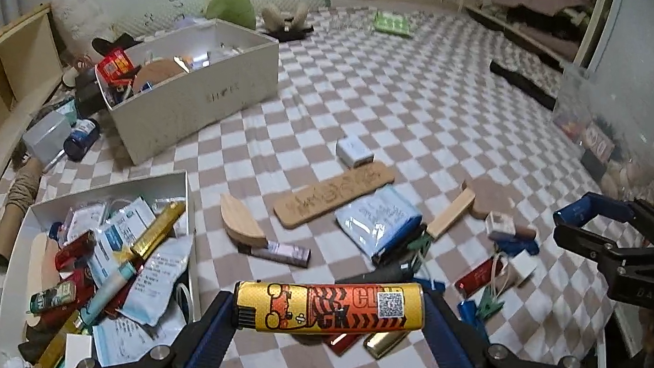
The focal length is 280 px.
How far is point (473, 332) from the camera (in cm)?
8.0
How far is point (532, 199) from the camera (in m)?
0.384
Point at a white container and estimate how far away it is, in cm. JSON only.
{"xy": [151, 120], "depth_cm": 34.4}
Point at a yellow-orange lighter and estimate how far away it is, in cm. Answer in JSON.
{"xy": [266, 306], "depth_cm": 10.5}
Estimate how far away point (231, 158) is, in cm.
39.0
